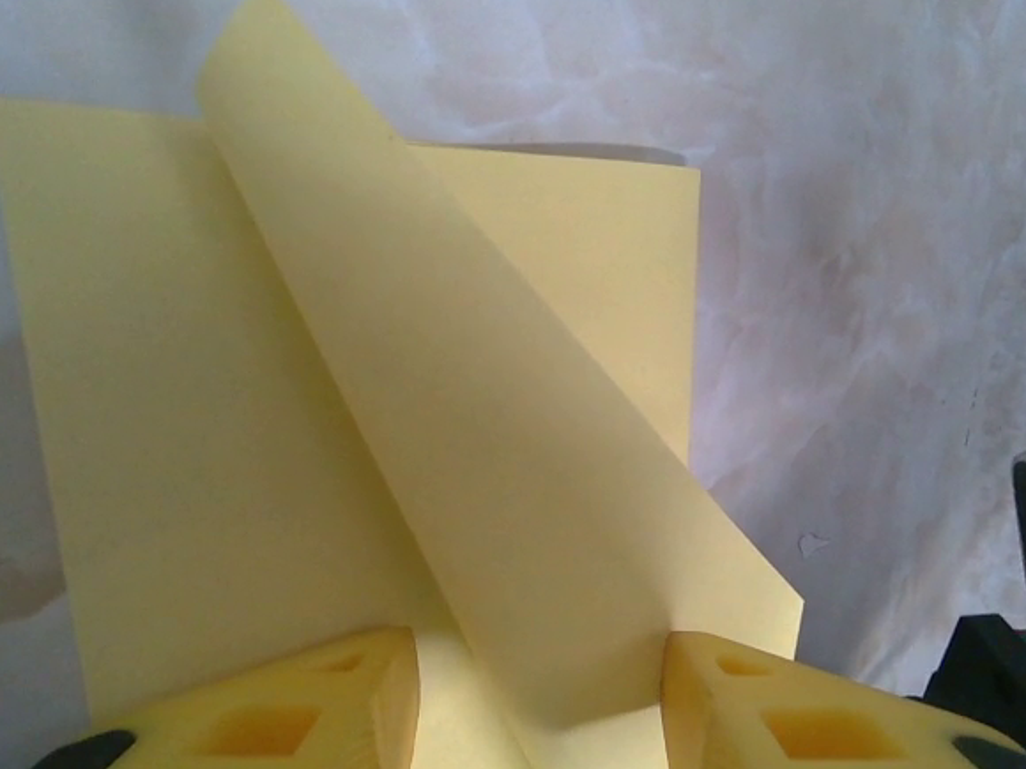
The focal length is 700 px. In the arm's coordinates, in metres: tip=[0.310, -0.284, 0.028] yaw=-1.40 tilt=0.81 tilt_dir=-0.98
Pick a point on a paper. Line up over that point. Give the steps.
Paper: pixel (574, 545)
Going straight down, the gripper lands at: (539, 664)
Offset right in the image ≈ 0.002 m
Offset up in the image ≈ 0.018 m
Image right, in the arm's axes = (cos(yaw), sin(yaw)) = (cos(-1.40), sin(-1.40)) = (0.170, -0.985)
Image up, in the arm's axes = (-sin(yaw), cos(yaw)) = (0.985, 0.170)
Move = offset right × image right + offset up × image up = 0.002 × (0.170, -0.985) + 0.018 × (0.985, 0.170) = (0.018, 0.001) m
Goal = tip + move = (0.310, -0.284) + (0.018, 0.001) = (0.328, -0.283) m
Distance to move = √(0.018² + 0.001²) = 0.018 m
Lined up already (within 0.02 m)? 0.018 < 0.02, so yes
